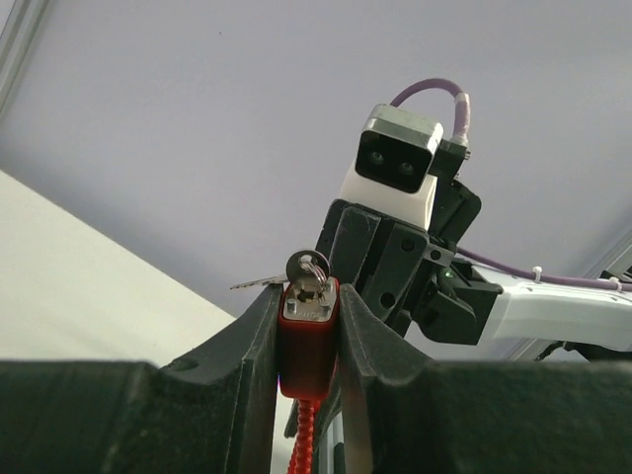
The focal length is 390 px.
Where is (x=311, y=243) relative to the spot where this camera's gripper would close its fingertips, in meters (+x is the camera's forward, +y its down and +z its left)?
(0.550, -0.017, 0.009)

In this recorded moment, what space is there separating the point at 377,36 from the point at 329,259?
495 millimetres

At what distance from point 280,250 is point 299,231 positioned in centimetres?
5.0

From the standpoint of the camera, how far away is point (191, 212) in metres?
0.69

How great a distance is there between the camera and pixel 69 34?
596mm

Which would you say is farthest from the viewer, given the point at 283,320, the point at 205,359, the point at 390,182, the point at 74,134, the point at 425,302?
the point at 74,134

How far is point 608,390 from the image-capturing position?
33 mm

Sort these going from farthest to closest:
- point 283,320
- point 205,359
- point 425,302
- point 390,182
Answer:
point 425,302
point 390,182
point 283,320
point 205,359

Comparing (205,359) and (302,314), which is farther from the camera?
(302,314)

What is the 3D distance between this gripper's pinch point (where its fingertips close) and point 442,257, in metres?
0.13

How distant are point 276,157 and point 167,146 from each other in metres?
0.19

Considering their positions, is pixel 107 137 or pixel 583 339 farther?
pixel 107 137

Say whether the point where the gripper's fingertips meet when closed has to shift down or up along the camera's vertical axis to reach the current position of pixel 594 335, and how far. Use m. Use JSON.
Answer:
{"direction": "down", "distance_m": 0.071}

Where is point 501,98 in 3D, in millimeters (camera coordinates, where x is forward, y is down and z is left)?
(601, -228, -289)

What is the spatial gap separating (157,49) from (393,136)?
0.55m

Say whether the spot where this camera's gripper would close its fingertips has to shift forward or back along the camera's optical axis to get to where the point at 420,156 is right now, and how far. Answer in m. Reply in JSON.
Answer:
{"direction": "forward", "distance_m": 0.058}

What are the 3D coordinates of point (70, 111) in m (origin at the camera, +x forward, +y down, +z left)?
(0.633, -0.220, 0.413)

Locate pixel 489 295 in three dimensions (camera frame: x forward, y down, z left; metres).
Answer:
(0.320, 0.044, -0.143)

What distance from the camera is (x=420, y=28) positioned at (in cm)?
57.4

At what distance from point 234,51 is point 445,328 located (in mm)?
524

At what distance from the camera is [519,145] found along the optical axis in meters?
0.62

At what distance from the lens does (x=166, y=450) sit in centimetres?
4.3

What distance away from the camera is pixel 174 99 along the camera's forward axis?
626mm

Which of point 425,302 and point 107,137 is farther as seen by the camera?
point 107,137

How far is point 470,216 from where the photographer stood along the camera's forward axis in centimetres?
30.6

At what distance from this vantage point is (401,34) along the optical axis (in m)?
0.58

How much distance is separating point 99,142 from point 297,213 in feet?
1.18
